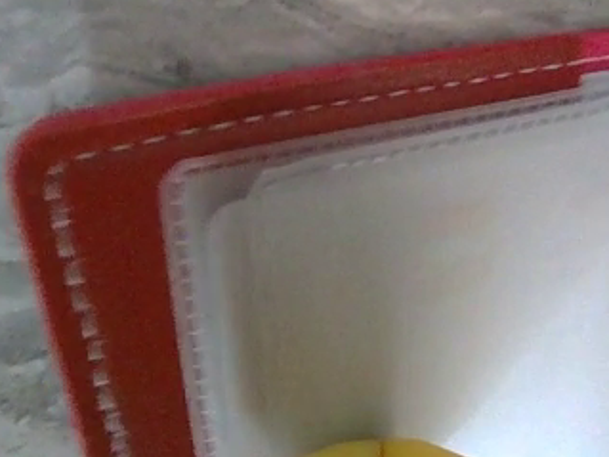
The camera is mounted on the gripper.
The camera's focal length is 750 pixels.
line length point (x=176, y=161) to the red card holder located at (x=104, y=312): 1.8 cm
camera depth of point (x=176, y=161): 7.1 cm
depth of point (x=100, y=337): 7.8 cm
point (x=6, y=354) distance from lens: 8.2 cm
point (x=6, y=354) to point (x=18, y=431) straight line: 1.1 cm
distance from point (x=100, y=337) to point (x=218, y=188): 2.0 cm
